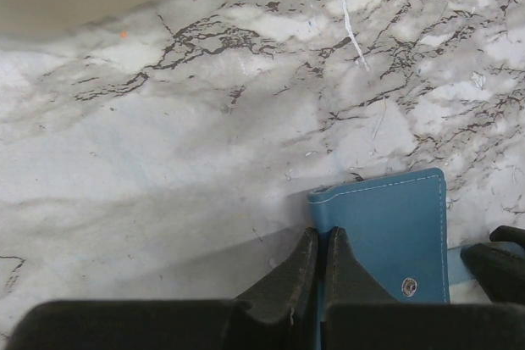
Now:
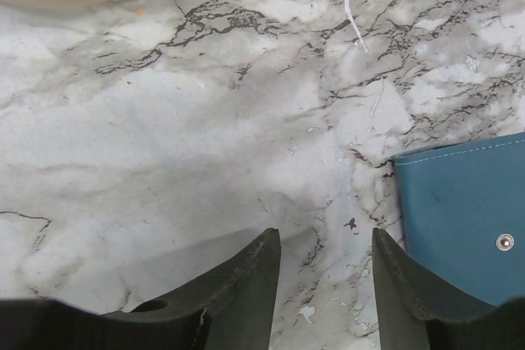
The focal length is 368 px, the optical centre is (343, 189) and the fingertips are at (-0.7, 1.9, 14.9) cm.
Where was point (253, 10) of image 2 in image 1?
[247, 29]
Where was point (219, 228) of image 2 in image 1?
[210, 260]
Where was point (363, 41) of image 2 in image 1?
[364, 59]
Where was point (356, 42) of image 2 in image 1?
[357, 61]
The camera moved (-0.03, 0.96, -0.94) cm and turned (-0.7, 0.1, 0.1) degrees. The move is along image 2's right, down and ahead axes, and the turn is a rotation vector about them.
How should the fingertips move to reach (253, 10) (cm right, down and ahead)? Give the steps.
Match in image 1: (247, 29)
Lens distortion: small
Corrected for the turn = (247, 29) rotated by (0.7, -0.1, -0.1) degrees = (246, 24)
Disparity in y = 24 - 10 = 14 px
Pixels from centre = 24 - 189 = -165 px
Depth = (focal length × move down - pixels from centre × move ahead) / disparity = (368 × 0.96 - (-165) × (-0.94)) / 14 = (353.28 - 155.1) / 14 = 198.18 / 14 = 14.2 cm
Right of the camera = (x - centre x) × depth / focal length = (253 - 343) × 14.2 / 368 = -3.5 cm
Down from the camera = (y - centre y) × depth / focal length = (10 - 189) × 14.2 / 368 = -6.9 cm
Offset = (right, down, depth) - fingertips = (-3.5, -6.9, 14.2) - (-0.7, 1.9, 14.9) = (-2.8, -8.8, -0.7) cm
Would closing now pinch that exact spot? no
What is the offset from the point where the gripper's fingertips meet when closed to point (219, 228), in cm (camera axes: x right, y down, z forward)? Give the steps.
Match in image 1: (210, 260)
Lens distortion: small
Corrected for the turn = (210, 260) rotated by (0.7, -0.1, -0.1) degrees = (210, 256)
Disparity in y = 256 - 228 = 28 px
Pixels from centre = 256 - 189 = 67 px
Depth = (focal length × move down - pixels from centre × move ahead) / disparity = (368 × 0.96 - 67 × (-0.94)) / 28 = (353.28 - (-62.98)) / 28 = 416.26 / 28 = 14.9 cm
Right of the camera = (x - centre x) × depth / focal length = (219 - 343) × 14.9 / 368 = -5.0 cm
Down from the camera = (y - centre y) × depth / focal length = (228 - 189) × 14.9 / 368 = 1.6 cm
Offset = (right, down, depth) - fingertips = (-5.0, 1.6, 14.9) - (-0.7, 1.9, 14.9) = (-4.3, -0.3, 0.0) cm
Would closing now pinch that exact spot? maybe
